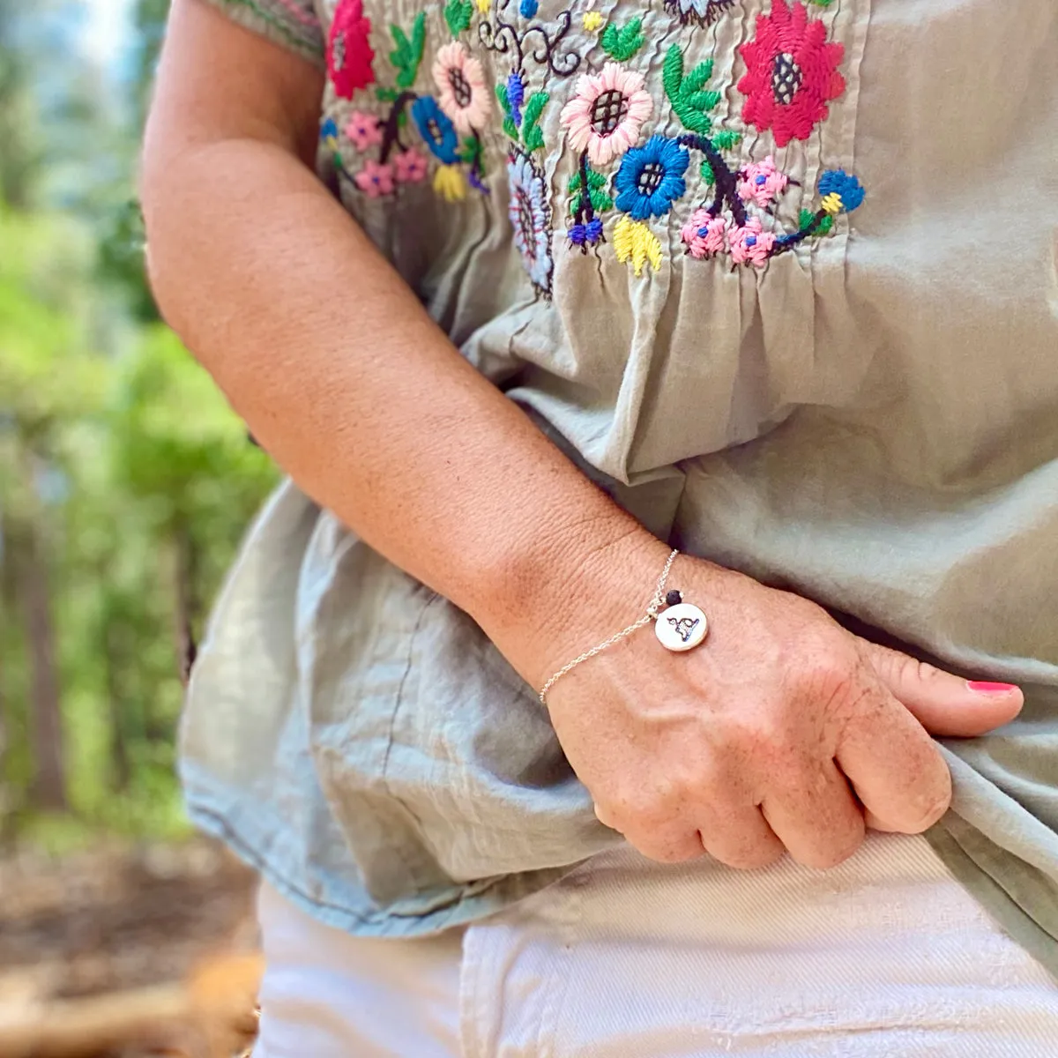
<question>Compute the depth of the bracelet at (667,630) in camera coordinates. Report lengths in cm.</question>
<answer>49.8</answer>
